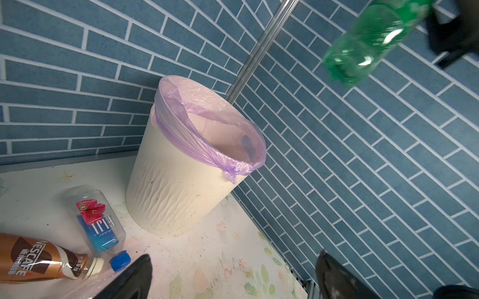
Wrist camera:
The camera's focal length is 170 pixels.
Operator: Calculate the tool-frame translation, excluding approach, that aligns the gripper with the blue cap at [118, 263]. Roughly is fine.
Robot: left 22 centimetres and down 21 centimetres
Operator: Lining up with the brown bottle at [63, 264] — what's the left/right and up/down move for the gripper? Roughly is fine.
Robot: left 28 centimetres and down 17 centimetres
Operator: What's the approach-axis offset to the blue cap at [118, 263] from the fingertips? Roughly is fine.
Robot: approximately 15 centimetres
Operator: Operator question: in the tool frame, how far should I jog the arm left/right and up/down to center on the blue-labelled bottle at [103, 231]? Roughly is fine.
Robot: left 25 centimetres and down 17 centimetres
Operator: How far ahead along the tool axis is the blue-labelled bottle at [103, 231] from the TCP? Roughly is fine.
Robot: approximately 18 centimetres
